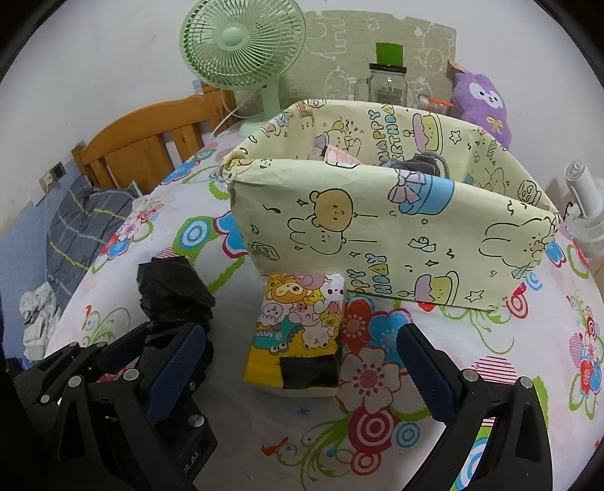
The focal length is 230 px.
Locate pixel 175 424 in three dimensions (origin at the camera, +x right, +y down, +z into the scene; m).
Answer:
(-0.052, 0.069, 0.068)

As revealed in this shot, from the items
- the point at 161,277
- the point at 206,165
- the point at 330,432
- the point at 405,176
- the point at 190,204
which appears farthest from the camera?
the point at 206,165

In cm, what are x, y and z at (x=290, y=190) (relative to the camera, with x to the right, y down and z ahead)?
(-0.4, -3.0, 10.0)

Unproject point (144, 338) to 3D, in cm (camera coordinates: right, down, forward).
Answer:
(-11.0, 5.6, 13.0)

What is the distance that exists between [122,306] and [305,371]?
184 mm

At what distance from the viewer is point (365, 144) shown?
0.206 metres

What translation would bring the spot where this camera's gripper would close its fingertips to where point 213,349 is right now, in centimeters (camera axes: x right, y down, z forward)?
(-5.9, 2.4, 1.0)

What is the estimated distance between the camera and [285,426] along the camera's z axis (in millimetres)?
108

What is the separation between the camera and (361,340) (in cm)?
13.9

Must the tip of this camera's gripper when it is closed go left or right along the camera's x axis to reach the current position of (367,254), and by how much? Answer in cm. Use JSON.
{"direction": "right", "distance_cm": 3.5}

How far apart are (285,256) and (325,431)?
0.351ft

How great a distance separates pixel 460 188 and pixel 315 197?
0.064 m

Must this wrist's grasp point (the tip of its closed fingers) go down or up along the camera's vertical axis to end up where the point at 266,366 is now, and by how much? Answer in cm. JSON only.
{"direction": "down", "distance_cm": 1.9}

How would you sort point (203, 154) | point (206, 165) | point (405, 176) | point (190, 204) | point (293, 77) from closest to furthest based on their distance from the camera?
point (405, 176) < point (190, 204) < point (206, 165) < point (203, 154) < point (293, 77)

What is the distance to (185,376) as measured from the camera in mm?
84

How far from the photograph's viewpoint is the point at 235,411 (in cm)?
11.5

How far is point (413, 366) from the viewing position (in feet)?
0.284

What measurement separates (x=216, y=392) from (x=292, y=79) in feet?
1.997

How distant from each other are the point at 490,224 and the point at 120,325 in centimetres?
27.5

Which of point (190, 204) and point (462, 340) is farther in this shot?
point (190, 204)

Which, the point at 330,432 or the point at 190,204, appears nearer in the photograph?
the point at 330,432

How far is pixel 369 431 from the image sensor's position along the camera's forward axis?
0.100m

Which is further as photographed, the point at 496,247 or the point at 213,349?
the point at 213,349

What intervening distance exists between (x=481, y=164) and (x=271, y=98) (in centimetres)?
40.4

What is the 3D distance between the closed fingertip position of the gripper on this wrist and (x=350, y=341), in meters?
0.037

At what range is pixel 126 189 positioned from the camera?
2.294 ft

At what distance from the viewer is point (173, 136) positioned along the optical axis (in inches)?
22.72
